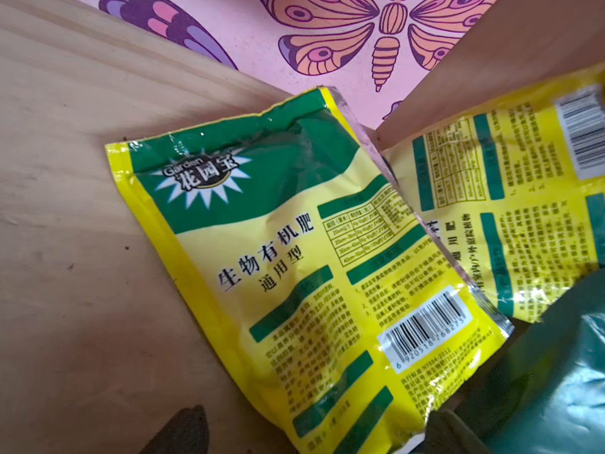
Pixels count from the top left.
Estimate the camera's range to pixel (418, 274).
[1] 5.2 inches
[2] 10.1 inches
-> 1
Determine the distance from pixel (418, 274) to pixel (547, 409).
[1] 6.0 inches
[2] 3.9 inches
[3] 2.6 inches
-> 3
between pixel (52, 394) and pixel (308, 24) which is further from camera
[1] pixel (52, 394)
[2] pixel (308, 24)
-> 2
distance from camera to pixel (147, 350)?
[1] 4.1 inches
[2] 7.5 inches
-> 1
In the actual world, pixel (526, 444) is how far from pixel (269, 356)?
[1] 1.8 inches
[2] 4.0 inches
[3] 0.8 inches
[4] 0.4 inches
-> 2
Pixel (269, 356) closer than 6 inches to the lens?
[1] No
[2] Yes
-> 2
depth of pixel (526, 444)
[1] 16.0 inches
[2] 4.7 inches
[3] 7.1 inches
[4] 10.7 inches
-> 2
How far away does pixel (547, 409) sit from the point where this was shot?
[1] 1.3 inches
[2] 4.7 inches
[3] 2.5 inches
[4] 0.7 inches
-> 2
